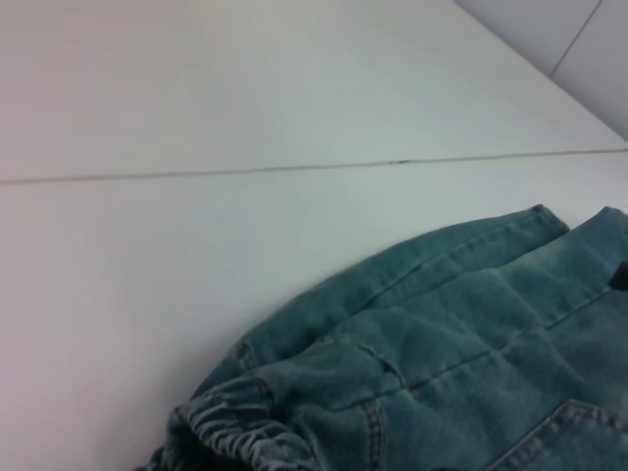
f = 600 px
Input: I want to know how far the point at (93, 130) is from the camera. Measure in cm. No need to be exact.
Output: About 43 cm
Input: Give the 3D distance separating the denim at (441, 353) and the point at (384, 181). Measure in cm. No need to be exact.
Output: About 21 cm
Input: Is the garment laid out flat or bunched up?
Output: It is bunched up, with loose folds and creases.
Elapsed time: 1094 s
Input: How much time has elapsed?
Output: 1094 seconds
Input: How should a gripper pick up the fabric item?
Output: Pinch a raised fold of the cloth and lift it slowly so it doesn't slip.
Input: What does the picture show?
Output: A crumpled piece of blue denim clothing with visible stitching lies on a plain, pale surface that has a thin seam running across it.
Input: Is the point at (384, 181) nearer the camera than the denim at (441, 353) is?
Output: No
